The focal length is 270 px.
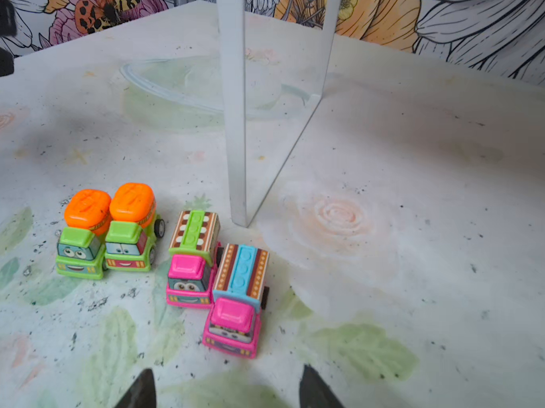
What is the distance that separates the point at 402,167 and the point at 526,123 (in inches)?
6.03

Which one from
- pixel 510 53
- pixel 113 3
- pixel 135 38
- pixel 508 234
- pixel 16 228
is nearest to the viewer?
pixel 16 228

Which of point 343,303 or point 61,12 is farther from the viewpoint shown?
point 61,12

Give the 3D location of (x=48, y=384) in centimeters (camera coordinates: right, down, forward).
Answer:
(-11.8, 8.9, 11.7)

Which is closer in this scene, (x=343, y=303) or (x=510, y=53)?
(x=343, y=303)

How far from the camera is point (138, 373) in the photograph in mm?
127

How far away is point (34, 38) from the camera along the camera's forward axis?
437 millimetres

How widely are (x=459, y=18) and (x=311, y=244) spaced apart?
1.264 feet

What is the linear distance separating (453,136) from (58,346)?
360 mm

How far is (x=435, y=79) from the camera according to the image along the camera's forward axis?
0.378 meters

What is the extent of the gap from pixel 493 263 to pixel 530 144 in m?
0.156

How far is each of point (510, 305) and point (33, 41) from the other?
699 millimetres

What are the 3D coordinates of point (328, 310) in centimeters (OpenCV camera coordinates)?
(3.2, 6.0, 16.4)

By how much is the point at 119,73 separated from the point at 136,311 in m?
0.342

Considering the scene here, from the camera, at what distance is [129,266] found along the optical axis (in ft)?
0.517

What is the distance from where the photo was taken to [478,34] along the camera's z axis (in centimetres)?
40.6

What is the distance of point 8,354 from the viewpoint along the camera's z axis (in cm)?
12.3

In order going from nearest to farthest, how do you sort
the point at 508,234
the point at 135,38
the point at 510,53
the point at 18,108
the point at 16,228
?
the point at 16,228
the point at 508,234
the point at 18,108
the point at 510,53
the point at 135,38

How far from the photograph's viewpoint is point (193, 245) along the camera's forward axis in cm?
14.4

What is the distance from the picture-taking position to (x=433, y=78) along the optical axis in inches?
14.96

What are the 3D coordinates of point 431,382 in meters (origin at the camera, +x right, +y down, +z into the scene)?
(0.080, 0.086, 0.145)

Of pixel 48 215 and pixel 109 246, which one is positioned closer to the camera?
pixel 109 246

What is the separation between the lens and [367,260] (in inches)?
7.50
